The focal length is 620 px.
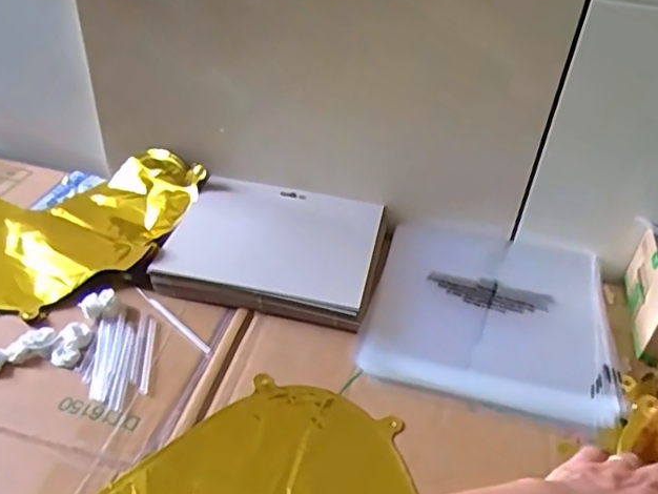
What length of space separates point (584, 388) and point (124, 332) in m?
0.390

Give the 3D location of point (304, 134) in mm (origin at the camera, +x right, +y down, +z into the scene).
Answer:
(-33, -149, 823)

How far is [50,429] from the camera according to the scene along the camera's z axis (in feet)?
1.515

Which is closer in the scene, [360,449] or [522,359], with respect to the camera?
[360,449]

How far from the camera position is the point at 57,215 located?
660 millimetres

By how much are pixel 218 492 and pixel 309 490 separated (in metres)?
0.062

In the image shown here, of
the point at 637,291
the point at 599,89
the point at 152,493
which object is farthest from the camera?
the point at 599,89

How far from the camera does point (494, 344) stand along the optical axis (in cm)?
55.3

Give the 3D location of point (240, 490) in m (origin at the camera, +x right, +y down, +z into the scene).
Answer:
(-0.061, 0.167, 0.427)

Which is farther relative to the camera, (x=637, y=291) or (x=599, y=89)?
(x=599, y=89)

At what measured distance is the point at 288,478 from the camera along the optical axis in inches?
17.26

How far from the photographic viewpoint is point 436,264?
24.88 inches

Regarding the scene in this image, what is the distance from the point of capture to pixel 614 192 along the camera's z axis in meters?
0.710

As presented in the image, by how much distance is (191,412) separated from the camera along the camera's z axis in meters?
0.478

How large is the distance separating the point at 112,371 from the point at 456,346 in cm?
29.1

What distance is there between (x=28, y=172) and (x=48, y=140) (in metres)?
0.249

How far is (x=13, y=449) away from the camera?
1.483 ft

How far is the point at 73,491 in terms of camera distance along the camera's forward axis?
42.2 cm

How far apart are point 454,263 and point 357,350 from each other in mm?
161

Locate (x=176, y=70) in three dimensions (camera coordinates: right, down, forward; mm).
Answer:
(-185, -212, 754)

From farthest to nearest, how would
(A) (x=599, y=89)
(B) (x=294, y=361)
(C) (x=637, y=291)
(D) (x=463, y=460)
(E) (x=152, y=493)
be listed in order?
(A) (x=599, y=89) > (C) (x=637, y=291) > (B) (x=294, y=361) > (D) (x=463, y=460) > (E) (x=152, y=493)

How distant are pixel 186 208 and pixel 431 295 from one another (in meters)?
0.270
